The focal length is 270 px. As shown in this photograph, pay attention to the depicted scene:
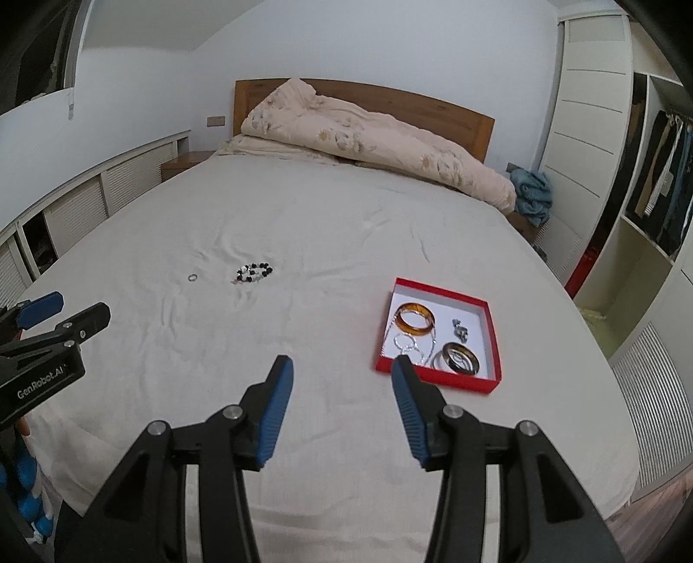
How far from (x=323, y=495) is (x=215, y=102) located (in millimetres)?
2281

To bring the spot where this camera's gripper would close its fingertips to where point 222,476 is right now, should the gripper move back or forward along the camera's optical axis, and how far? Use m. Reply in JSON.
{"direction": "back", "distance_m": 0.078}

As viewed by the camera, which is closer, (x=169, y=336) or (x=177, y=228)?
(x=169, y=336)

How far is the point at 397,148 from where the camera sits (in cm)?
122.5

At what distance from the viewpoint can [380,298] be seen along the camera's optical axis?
1.706 ft

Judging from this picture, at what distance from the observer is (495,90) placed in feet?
3.96

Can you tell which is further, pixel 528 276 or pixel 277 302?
pixel 528 276

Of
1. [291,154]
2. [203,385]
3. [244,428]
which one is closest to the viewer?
[244,428]

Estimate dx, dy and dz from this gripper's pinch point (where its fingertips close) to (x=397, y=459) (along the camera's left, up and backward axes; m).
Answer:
(-0.068, -0.176, -0.155)

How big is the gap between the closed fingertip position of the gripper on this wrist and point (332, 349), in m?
0.29

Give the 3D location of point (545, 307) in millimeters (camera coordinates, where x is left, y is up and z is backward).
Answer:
(-570, -44, -592)

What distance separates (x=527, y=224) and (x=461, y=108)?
901 millimetres

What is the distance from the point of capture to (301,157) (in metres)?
1.31

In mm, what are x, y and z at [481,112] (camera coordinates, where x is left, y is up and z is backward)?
(-958, 1235, -1343)

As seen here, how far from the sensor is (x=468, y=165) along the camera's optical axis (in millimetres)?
1223

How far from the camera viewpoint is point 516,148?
1453 mm

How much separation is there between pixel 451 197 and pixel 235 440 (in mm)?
1348

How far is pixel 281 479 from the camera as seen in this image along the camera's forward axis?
0.811ft

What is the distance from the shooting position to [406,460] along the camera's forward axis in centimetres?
28.3

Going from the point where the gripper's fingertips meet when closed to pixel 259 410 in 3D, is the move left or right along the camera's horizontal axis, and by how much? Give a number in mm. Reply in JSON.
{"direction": "left", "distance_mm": 29}

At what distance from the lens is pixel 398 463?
279 mm

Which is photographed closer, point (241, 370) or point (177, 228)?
point (241, 370)

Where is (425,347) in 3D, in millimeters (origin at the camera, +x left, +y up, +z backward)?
(-140, -95, -435)

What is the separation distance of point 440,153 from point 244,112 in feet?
4.51

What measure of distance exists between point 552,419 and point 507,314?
0.28 meters

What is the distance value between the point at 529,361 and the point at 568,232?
1384 millimetres

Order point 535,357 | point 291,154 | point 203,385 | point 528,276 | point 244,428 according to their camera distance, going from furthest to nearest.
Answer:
point 291,154 → point 528,276 → point 535,357 → point 203,385 → point 244,428
